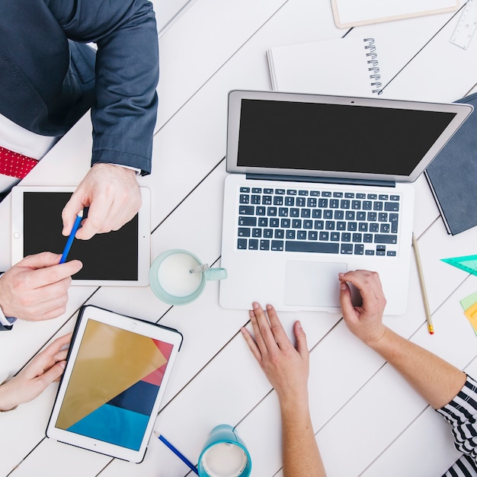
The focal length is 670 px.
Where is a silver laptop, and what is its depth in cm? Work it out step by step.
Pixel: (322, 193)
Edges: (222, 303), (411, 102)
Apparent span = sqrt((411 - 222)^2 + (303 - 102)^2) = 276 px
Real span: about 47.6 cm
Depth = focal length * real span / apparent span = 670 * 47.6 / 276 = 115.6 cm
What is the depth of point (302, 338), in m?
1.182
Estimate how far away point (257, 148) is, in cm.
107.5
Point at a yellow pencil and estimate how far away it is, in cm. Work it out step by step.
Pixel: (422, 285)
Edges: (413, 232), (431, 334)
Apparent span = sqrt((431 - 413)^2 + (334 - 232)^2) = 104 px
Real span: about 18.1 cm
Depth = focal length * real span / apparent span = 670 * 18.1 / 104 = 116.6 cm
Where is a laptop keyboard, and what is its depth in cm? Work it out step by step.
Pixel: (318, 222)
Edges: (238, 217), (397, 225)
Apparent span = sqrt((397 - 238)^2 + (225 - 217)^2) = 159 px
Real span: about 27.4 cm
Depth = focal length * real span / apparent span = 670 * 27.4 / 159 = 115.5 cm
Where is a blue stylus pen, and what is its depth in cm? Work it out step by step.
Pixel: (72, 237)
Edges: (61, 263), (81, 210)
Apparent span = sqrt((81 - 61)^2 + (263 - 210)^2) = 57 px
Real span: about 8.4 cm
Depth = focal length * real span / apparent span = 670 * 8.4 / 57 = 98.7 cm
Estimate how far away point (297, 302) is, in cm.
118.1
